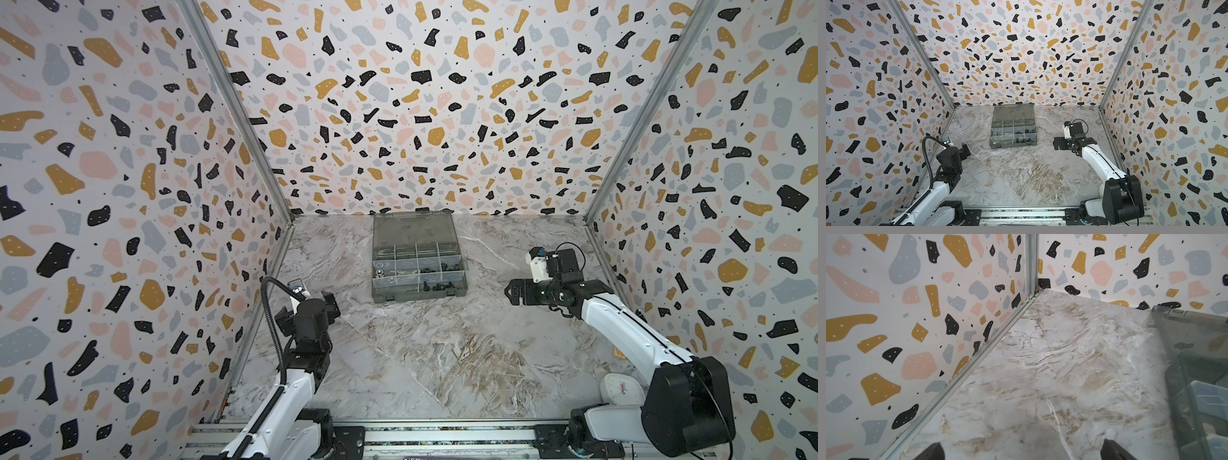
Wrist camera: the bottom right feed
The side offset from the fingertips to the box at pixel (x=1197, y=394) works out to 24 cm right.
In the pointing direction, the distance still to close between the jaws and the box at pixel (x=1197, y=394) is 12 cm.
